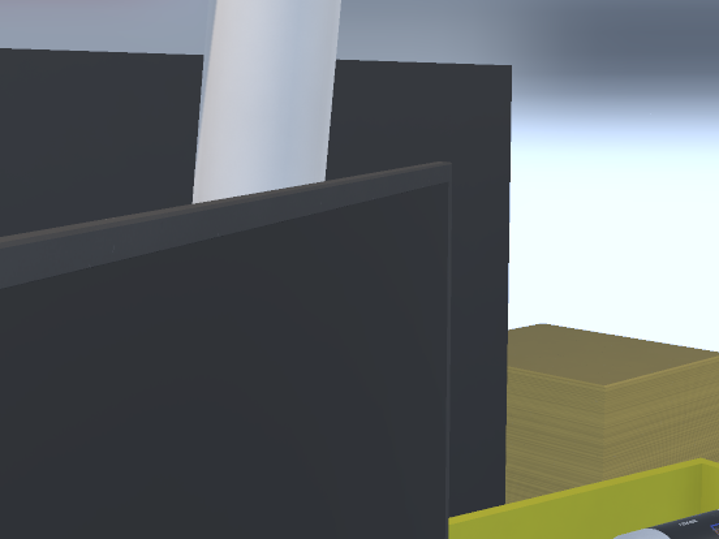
depth to pixel <649, 456> = 78.7 inches
depth to pixel <120, 421> = 11.5 inches
depth to pixel <387, 208> = 19.2 inches
depth to pixel <328, 374> = 17.0 inches
depth to pixel <498, 86> = 50.1 inches
